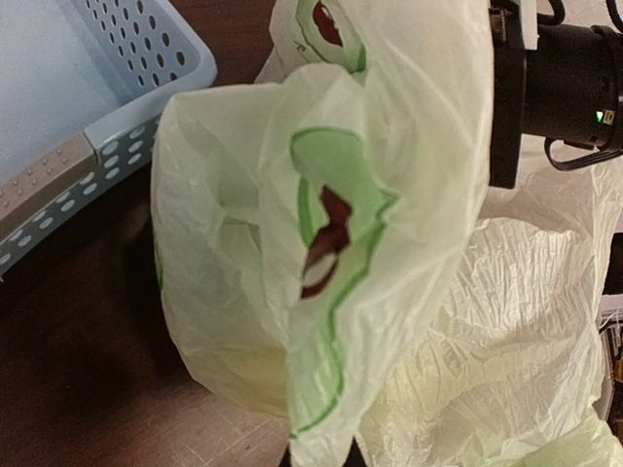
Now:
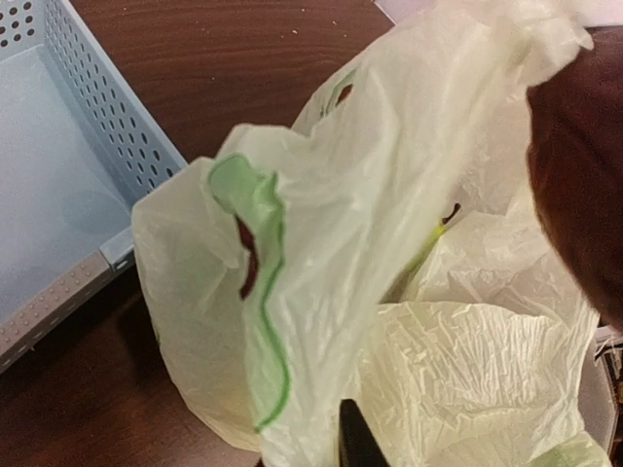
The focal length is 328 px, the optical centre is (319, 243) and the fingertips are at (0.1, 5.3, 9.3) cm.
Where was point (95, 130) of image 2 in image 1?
[85, 21]
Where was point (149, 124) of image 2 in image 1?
[162, 4]
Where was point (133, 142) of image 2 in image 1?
[138, 31]
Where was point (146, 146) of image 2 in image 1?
[153, 31]
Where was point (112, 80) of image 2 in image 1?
out of view
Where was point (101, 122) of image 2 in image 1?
[94, 10]
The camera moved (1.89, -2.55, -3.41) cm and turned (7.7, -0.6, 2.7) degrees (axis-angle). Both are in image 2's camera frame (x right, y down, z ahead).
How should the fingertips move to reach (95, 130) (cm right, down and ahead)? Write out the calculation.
Match in image 1: (85, 21)
Lens distortion: too large to triangulate
Depth ≈ 21.6 cm
Right of the camera ≈ -18.4 cm
Down from the camera ≈ -9.3 cm
From the fingertips = (right, down, depth) − fingertips = (-18.4, -9.3, 21.6) − (0.1, 5.3, 9.3) = (-18.5, -14.6, 12.3) cm
Between the fingers? no
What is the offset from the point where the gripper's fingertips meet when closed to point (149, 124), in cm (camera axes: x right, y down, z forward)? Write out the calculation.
Match in image 1: (162, 4)
Lens distortion: too large to triangulate
Depth ≈ 16.2 cm
Right of the camera ≈ -9.7 cm
Down from the camera ≈ -6.8 cm
From the fingertips = (right, down, depth) − fingertips = (-9.7, -6.8, 16.2) − (0.1, 5.3, 9.3) = (-9.8, -12.1, 6.9) cm
Between the fingers? no
